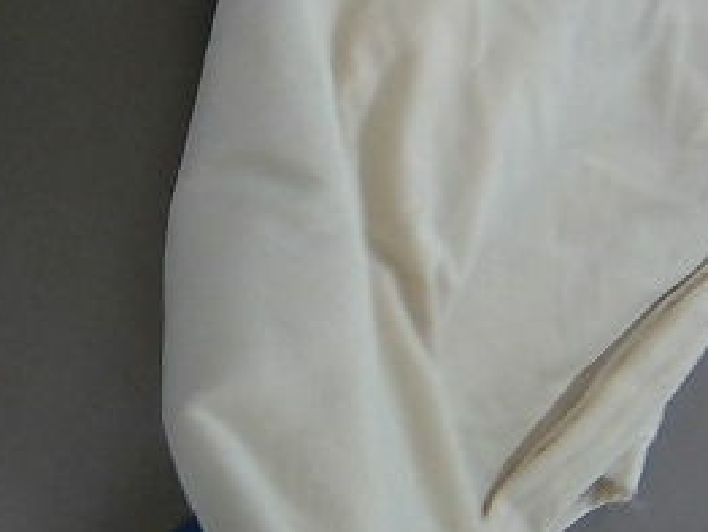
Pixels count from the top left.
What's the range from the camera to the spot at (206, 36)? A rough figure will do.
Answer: About 342 mm.
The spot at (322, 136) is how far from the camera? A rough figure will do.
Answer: It's about 345 mm away.
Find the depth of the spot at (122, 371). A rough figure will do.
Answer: Close to 358 mm.
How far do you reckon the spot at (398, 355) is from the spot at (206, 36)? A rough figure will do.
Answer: Just about 114 mm.
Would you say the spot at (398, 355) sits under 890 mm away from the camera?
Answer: yes
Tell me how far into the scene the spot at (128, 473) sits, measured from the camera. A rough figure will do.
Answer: It's about 368 mm away.
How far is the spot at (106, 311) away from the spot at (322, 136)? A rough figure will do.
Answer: It's about 78 mm.
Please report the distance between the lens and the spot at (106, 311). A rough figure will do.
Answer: 350 mm, roughly.
